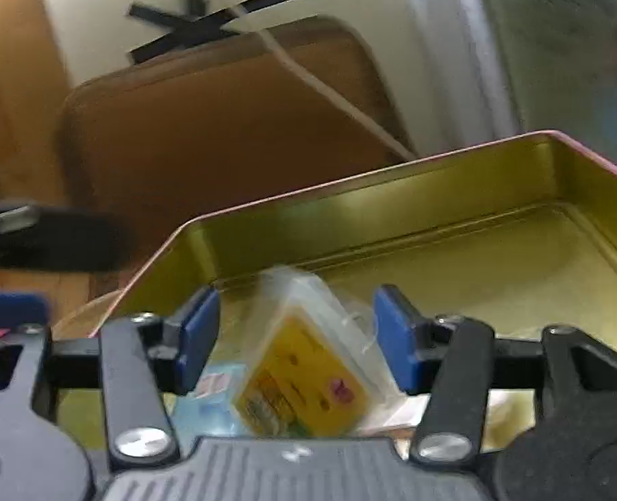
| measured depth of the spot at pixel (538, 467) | 5.4 centimetres |
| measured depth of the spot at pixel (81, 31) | 48.8 centimetres |
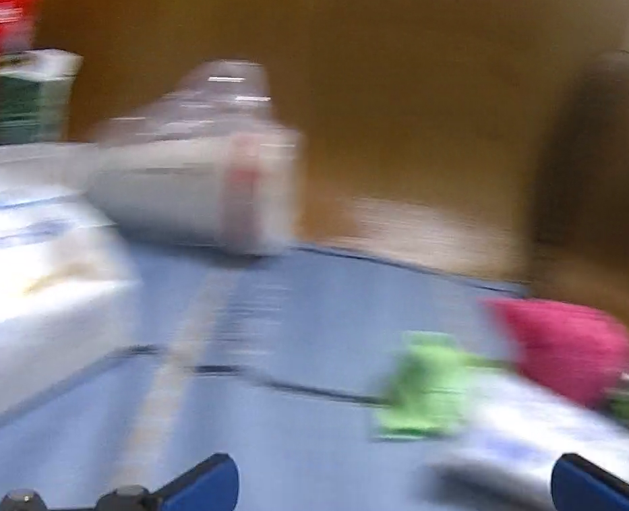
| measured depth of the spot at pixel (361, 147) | 41.8 centimetres |
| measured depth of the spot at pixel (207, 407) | 20.4 centimetres |
